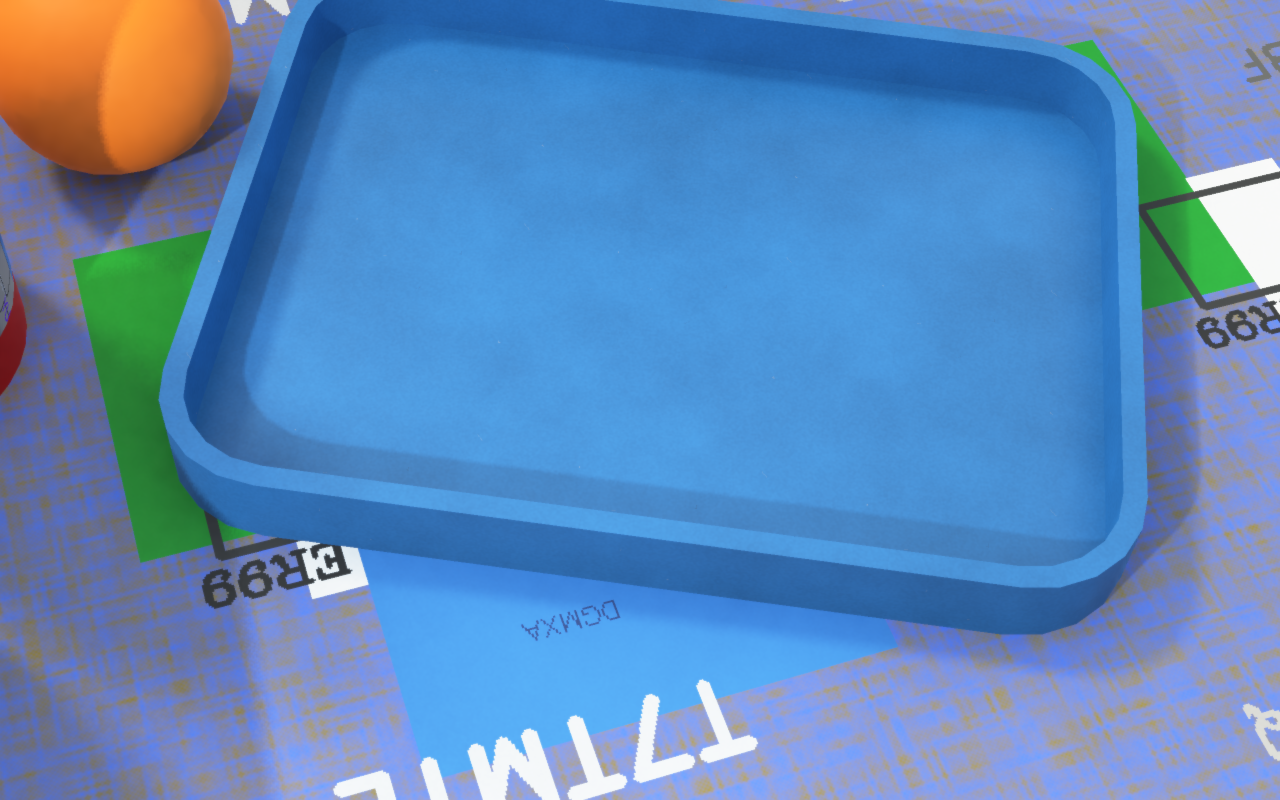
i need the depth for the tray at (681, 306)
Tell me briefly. Maybe 0.479 m.
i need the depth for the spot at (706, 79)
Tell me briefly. Maybe 0.527 m.
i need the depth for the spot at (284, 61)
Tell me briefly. Maybe 0.501 m.
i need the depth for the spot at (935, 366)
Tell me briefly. Maybe 0.471 m.
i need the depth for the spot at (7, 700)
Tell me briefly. Maybe 0.411 m.
